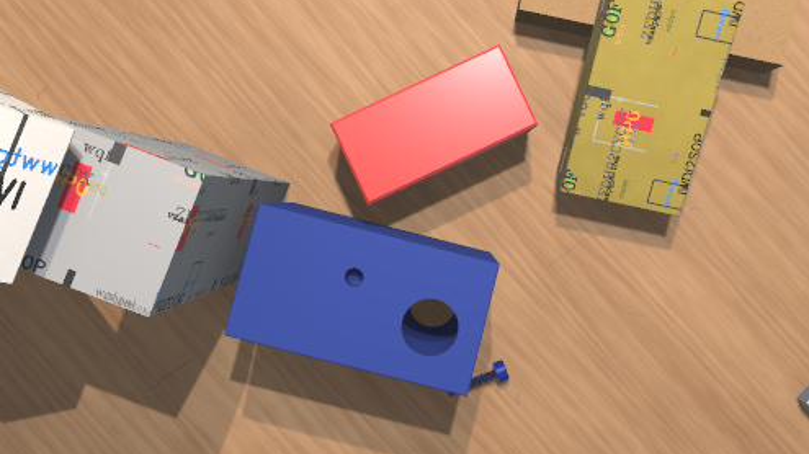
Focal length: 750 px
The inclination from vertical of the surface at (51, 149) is 40 degrees.
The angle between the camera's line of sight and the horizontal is 86 degrees.
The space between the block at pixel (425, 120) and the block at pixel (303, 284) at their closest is 0.9 centimetres.
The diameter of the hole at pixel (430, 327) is 2.2 centimetres.
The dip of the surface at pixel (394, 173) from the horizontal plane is 0 degrees.
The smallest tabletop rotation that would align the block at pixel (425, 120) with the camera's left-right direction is 25 degrees.
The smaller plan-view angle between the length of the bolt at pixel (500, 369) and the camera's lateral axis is 21 degrees.
